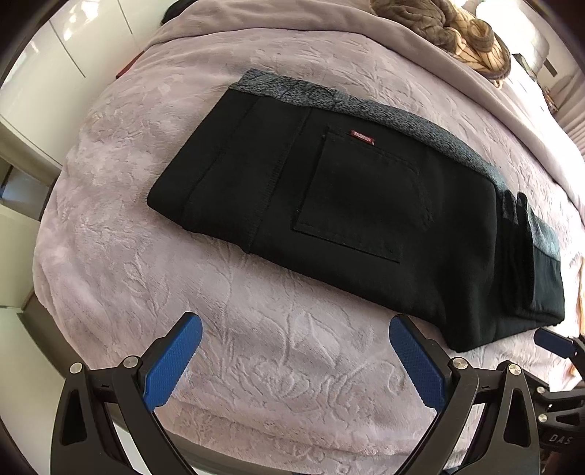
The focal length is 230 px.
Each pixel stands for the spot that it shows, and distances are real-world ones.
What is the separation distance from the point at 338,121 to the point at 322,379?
219mm

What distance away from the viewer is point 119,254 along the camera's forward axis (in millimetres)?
156

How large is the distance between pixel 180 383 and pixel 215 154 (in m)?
0.189

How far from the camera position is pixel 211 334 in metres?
0.152

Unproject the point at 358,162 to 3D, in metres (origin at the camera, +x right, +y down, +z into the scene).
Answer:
(0.055, -0.073, 0.175)

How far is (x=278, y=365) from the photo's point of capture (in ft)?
0.499

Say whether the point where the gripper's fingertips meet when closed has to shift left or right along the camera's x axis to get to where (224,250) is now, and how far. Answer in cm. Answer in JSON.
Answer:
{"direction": "left", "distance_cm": 5.3}

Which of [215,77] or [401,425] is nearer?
[401,425]

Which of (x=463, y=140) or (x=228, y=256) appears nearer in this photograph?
(x=228, y=256)

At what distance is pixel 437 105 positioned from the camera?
0.708ft

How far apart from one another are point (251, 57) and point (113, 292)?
30.4cm

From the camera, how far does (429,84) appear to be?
22.7 cm

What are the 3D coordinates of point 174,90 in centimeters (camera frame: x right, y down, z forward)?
(-14.0, -18.9, 19.1)

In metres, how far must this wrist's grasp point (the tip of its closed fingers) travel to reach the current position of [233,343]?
0.060

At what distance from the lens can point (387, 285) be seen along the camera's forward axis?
0.532ft

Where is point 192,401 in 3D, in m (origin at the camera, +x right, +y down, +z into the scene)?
(-0.078, 0.118, 0.133)

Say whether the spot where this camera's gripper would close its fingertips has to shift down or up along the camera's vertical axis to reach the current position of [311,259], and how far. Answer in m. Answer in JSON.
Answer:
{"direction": "up", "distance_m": 0.027}

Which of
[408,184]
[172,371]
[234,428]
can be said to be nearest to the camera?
[172,371]

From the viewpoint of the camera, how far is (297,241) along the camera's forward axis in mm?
163

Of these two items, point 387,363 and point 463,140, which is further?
point 463,140

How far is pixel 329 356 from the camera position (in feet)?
0.512

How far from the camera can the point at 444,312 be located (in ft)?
0.519

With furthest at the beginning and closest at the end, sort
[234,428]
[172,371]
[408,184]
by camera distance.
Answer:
1. [408,184]
2. [234,428]
3. [172,371]

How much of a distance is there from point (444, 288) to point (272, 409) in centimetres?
17.4

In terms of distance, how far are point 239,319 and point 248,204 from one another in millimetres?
86

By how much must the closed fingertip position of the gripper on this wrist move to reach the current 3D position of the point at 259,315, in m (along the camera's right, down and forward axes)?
(-0.025, 0.014, 0.029)

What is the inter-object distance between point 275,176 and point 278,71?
0.504ft
